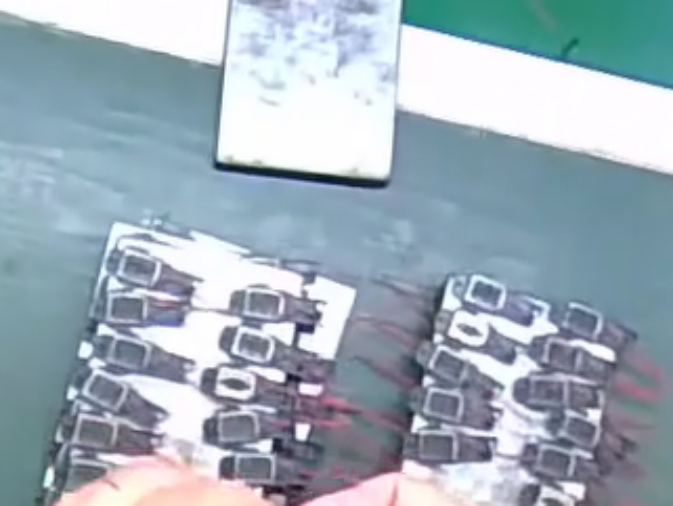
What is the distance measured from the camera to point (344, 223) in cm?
55.0

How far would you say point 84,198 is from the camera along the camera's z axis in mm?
531

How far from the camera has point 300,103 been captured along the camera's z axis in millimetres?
547

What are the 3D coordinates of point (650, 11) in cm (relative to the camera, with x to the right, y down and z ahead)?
(16.8, -13.0, 65.1)

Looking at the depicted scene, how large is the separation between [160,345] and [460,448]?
13.8 cm

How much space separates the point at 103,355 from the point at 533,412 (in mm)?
188

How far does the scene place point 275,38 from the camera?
21.66 inches

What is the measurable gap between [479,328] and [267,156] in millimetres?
122

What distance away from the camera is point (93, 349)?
0.490 meters

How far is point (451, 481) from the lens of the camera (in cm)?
52.1

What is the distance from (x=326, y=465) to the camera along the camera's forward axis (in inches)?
20.71

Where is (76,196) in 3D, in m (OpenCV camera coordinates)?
(-0.118, -0.026, 0.531)

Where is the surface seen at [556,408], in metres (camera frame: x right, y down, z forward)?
(0.096, 0.068, 0.526)

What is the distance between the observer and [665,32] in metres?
0.655

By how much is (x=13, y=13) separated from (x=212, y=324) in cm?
17.4

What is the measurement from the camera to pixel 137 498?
1.220ft

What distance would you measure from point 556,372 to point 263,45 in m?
0.199

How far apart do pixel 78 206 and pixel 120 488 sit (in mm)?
189
